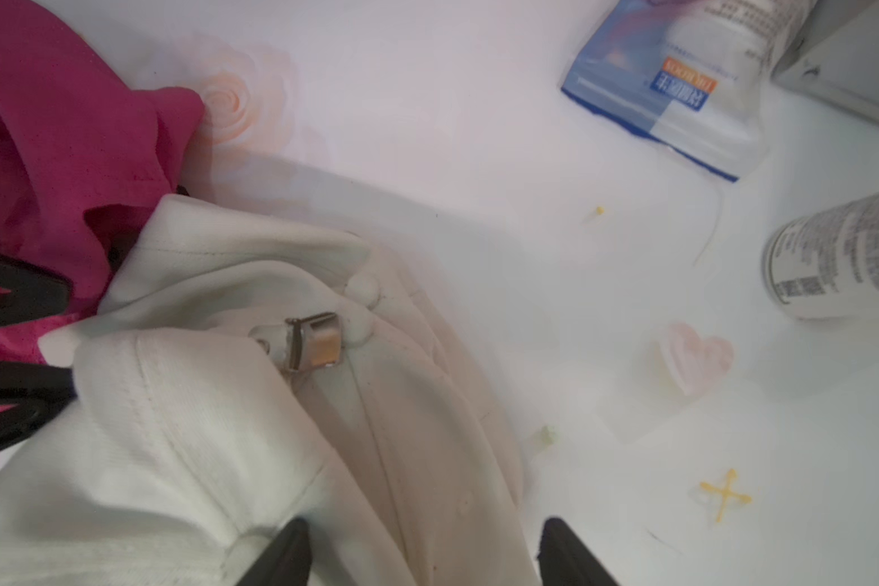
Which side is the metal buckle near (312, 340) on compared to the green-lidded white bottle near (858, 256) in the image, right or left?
left
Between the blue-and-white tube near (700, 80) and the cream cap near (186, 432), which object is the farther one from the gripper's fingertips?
blue-and-white tube
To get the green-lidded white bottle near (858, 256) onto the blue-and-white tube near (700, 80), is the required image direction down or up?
up
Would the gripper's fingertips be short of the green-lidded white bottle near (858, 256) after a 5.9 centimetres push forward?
Yep
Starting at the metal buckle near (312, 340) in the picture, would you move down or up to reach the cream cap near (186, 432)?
down
